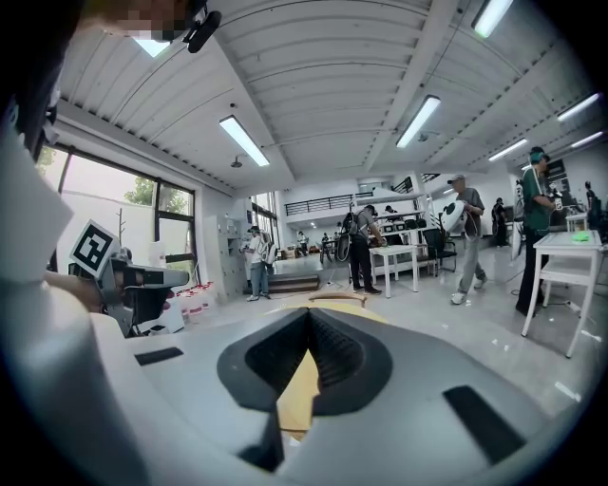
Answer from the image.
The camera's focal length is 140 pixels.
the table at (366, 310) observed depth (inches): 23
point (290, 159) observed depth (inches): 117
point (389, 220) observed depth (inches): 124
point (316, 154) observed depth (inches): 113
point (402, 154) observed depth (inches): 113
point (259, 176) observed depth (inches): 138
